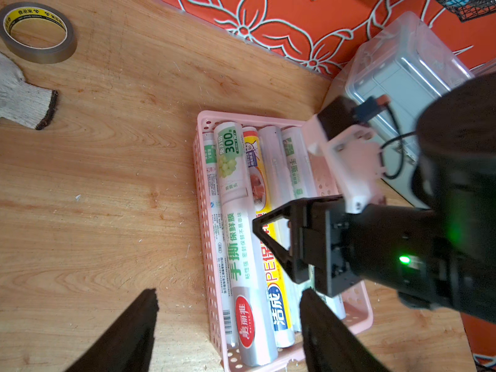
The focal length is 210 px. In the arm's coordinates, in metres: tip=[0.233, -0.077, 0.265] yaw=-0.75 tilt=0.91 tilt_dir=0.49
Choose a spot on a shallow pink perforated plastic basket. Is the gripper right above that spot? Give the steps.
Shallow pink perforated plastic basket: at (357, 321)
Going straight down, the gripper lands at: (161, 277)
Gap right in the picture ≈ 0.293 m
Gap up in the picture ≈ -0.063 m
Picture right, in the arm's axes = (cos(yaw), sin(yaw)) = (cos(-0.75), sin(-0.75)) = (0.732, -0.682)
Picture up, in the arm's axes = (-sin(yaw), cos(yaw)) = (0.682, 0.732)
Move = gap right × picture right + gap up × picture up = 0.293 × (0.732, -0.682) + (-0.063) × (0.682, 0.732) = (0.172, -0.246) m
Goal = tip + move = (0.233, -0.077) + (0.172, -0.246) = (0.405, -0.323) m
Length of the move = √(0.172² + (-0.246)²) = 0.300 m
Lined up (within 0.02 m)? 0.300 ≥ 0.02, so no
